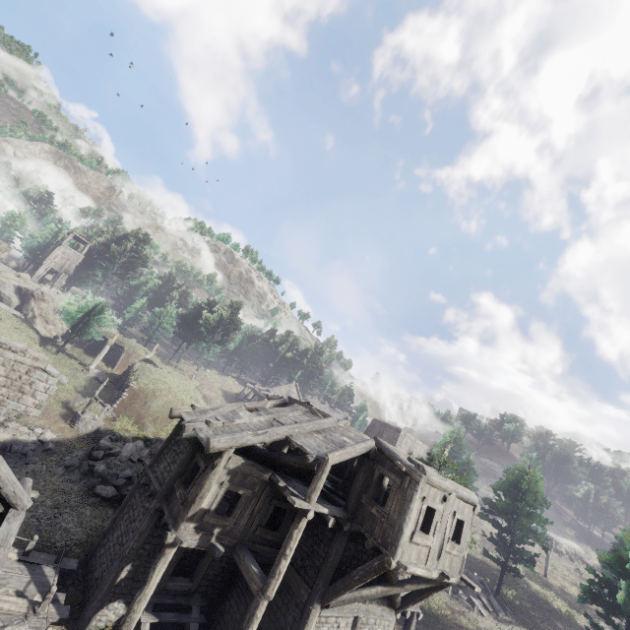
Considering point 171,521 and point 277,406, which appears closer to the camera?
point 171,521

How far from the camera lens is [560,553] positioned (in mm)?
49656

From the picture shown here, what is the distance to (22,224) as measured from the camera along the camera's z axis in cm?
6681

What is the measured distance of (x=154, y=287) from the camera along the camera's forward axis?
206ft

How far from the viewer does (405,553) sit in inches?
417

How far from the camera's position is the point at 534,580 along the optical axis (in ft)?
108

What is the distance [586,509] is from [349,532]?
8290 cm

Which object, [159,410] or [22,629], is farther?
[159,410]

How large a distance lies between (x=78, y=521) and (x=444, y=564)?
16726 millimetres

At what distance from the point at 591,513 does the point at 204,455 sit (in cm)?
8863

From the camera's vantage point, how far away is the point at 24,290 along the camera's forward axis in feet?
125

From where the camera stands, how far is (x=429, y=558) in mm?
11312

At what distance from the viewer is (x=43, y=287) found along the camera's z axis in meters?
41.1

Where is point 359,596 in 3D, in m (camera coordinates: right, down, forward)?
(1.61, 10.13, 11.35)

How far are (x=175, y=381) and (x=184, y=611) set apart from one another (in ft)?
69.5

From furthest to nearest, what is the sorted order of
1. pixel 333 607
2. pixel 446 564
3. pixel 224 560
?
pixel 224 560
pixel 446 564
pixel 333 607

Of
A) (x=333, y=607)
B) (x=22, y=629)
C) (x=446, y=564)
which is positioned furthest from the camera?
(x=446, y=564)

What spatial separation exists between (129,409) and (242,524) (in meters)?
18.6

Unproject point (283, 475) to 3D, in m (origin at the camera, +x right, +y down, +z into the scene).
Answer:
(-1.33, 6.71, 13.14)

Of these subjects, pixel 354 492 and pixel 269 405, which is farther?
pixel 269 405

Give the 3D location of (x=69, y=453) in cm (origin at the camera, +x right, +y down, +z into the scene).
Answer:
(-1498, 844, 1922)

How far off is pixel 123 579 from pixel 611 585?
25.7 metres

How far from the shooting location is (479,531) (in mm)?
41062
